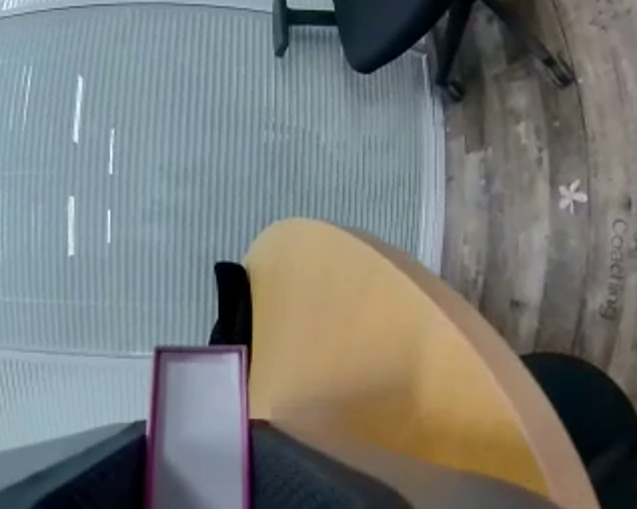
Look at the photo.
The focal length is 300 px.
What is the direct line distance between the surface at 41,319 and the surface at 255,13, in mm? 1105
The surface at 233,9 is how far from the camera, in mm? 746
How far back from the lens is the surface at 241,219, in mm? 797
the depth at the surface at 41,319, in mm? 580
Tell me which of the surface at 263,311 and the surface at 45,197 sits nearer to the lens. surface at 263,311
